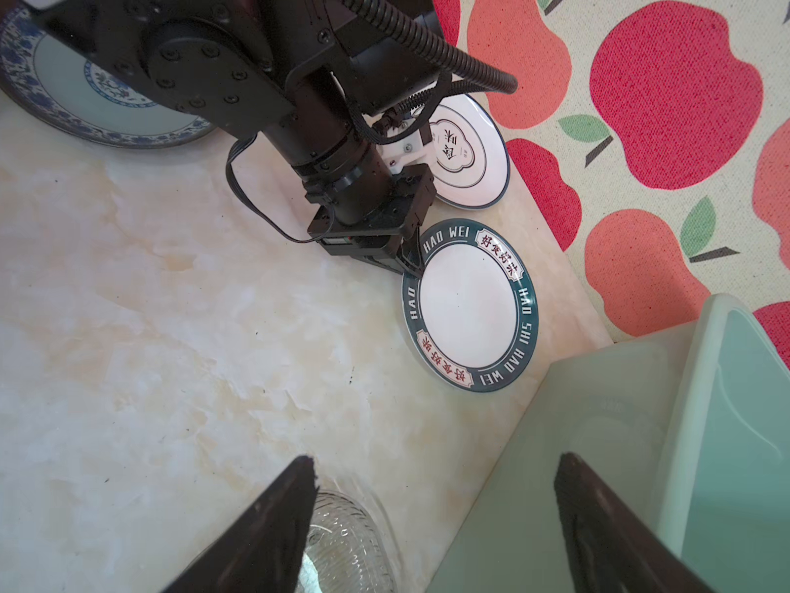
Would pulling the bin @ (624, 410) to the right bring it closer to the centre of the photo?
no
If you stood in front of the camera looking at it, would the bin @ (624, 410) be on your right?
no
